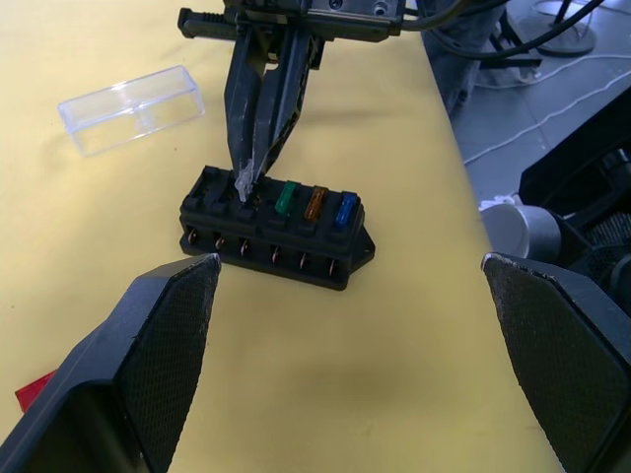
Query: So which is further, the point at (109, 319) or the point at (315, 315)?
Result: point at (315, 315)
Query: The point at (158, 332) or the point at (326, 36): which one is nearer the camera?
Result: point at (158, 332)
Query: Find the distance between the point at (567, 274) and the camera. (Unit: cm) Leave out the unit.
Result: 7.6
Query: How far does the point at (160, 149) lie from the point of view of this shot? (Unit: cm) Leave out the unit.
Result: 26.0
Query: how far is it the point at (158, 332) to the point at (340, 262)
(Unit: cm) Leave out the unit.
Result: 12.3
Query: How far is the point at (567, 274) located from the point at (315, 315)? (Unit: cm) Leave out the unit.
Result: 13.0
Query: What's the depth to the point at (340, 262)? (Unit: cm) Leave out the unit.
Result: 18.4
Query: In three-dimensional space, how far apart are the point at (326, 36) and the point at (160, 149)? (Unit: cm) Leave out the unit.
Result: 14.0
